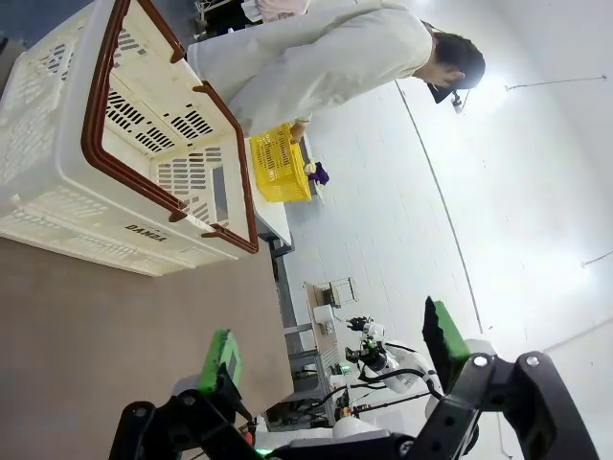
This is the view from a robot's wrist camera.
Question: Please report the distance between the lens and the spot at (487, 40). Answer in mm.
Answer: 4380 mm

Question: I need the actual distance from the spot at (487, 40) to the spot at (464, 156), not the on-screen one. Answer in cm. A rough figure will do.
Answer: 210 cm

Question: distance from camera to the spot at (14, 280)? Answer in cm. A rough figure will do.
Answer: 29 cm

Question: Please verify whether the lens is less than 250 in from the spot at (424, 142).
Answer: yes

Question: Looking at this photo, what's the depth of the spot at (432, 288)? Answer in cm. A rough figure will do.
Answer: 441 cm

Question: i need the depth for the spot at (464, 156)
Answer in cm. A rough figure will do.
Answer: 443 cm

